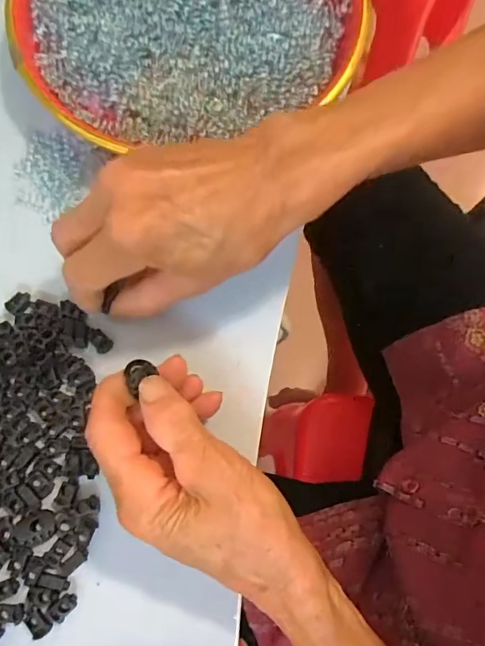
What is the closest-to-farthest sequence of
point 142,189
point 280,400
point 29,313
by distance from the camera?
point 142,189 → point 29,313 → point 280,400

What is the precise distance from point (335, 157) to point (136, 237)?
98 millimetres

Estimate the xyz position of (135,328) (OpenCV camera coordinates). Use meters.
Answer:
(-0.065, 0.006, 0.301)

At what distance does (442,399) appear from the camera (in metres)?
0.436

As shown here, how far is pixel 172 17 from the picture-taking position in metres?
0.355

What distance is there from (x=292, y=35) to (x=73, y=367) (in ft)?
0.818

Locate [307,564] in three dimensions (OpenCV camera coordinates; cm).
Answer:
(2.9, 10.7, 20.7)

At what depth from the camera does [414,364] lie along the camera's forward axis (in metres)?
0.462

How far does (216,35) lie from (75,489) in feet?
0.961

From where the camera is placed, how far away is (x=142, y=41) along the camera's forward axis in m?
0.352

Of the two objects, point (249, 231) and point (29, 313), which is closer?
point (249, 231)

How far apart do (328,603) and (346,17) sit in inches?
13.80

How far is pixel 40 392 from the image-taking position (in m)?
0.277

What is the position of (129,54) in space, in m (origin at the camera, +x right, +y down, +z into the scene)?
(-0.073, -0.164, 0.349)

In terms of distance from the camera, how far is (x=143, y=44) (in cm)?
35.3

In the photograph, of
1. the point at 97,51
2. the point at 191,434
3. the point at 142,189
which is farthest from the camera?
the point at 97,51

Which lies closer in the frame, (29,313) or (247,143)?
(247,143)

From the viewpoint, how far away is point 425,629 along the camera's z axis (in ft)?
0.941

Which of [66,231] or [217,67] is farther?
[217,67]

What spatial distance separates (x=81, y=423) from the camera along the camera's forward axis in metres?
0.271

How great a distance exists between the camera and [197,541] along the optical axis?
198 millimetres

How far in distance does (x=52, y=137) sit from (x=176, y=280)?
0.153 m

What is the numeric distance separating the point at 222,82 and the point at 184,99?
0.087 feet
